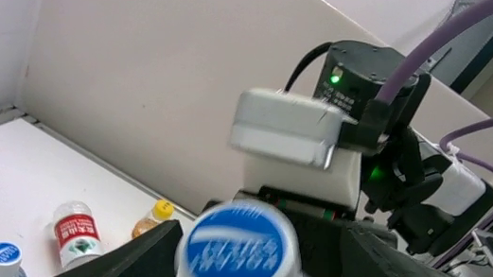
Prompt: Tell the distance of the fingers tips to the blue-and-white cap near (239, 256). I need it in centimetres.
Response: 5.6

